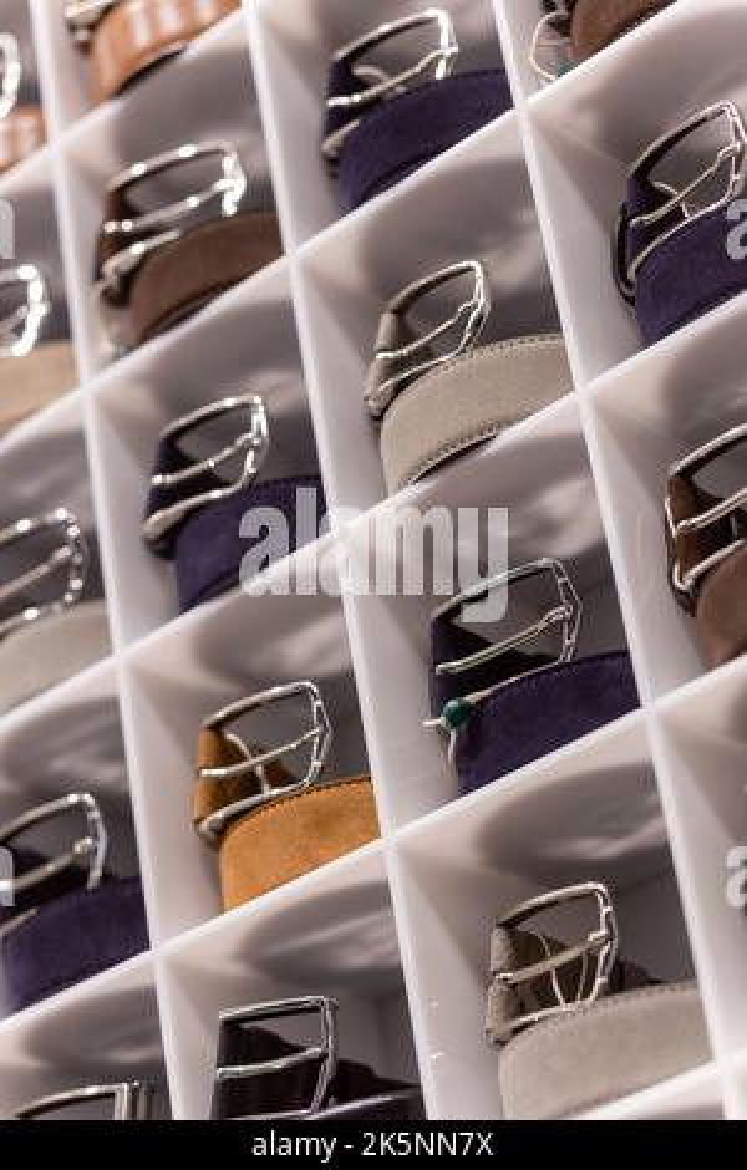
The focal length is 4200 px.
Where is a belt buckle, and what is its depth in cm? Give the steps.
Pixel: (265, 758)
Opposite edges: (200, 835), (317, 688)
Size in the image = sqrt((317 - 200)**2 + (835 - 688)**2) = 188 px
True size ~ 5.4 cm
Depth = focal length * true size / size in the image = 4200 * 5.4 / 188 = 120.6 cm
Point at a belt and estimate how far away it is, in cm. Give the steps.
Pixel: (581, 1016)
Opposite edges: (491, 949), (666, 1079)
Size in the image = sqrt((666 - 491)**2 + (1079 - 949)**2) = 218 px
True size ~ 5.6 cm
Depth = focal length * true size / size in the image = 4200 * 5.6 / 218 = 107.9 cm
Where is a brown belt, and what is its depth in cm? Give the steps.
Pixel: (277, 822)
Opposite edges: (192, 807), (374, 837)
Size in the image = sqrt((374 - 192)**2 + (837 - 807)**2) = 184 px
True size ~ 5.2 cm
Depth = focal length * true size / size in the image = 4200 * 5.2 / 184 = 118.7 cm
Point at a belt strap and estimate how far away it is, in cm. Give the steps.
Pixel: (603, 1051)
Opposite edges: (501, 1091), (703, 1016)
Size in the image = sqrt((703 - 501)**2 + (1091 - 1016)**2) = 215 px
True size ~ 5.5 cm
Depth = focal length * true size / size in the image = 4200 * 5.5 / 215 = 107.4 cm
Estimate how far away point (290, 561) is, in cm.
120.8
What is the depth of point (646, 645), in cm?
111.0
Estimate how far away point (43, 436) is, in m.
1.30
